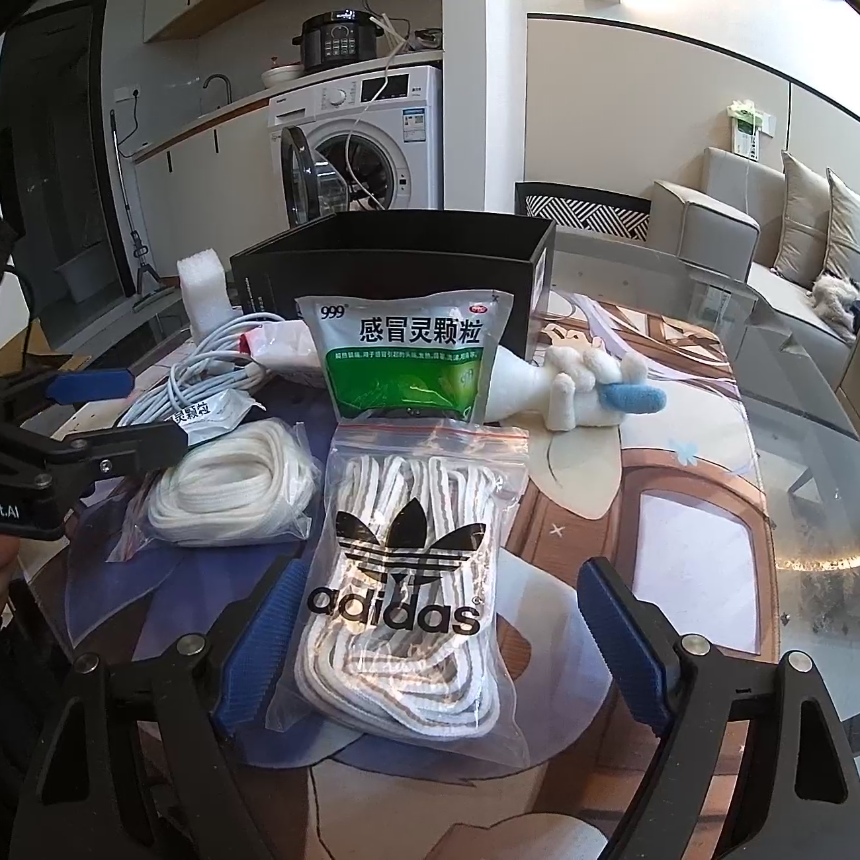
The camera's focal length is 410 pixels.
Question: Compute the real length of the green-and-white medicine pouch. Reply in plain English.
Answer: The longest measurement of the green-and-white medicine pouch is around 7.2 cm.

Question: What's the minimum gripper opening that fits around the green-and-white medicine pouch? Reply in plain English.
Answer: The width across the green-and-white medicine pouch works out to 4.9 cm.

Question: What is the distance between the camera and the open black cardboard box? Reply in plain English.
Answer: The scene depth at the open black cardboard box is 17.2 cm.

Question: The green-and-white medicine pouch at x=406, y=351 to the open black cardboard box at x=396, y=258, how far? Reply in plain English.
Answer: distance from the green-and-white medicine pouch to the open black cardboard box is roughly 5.3 cm

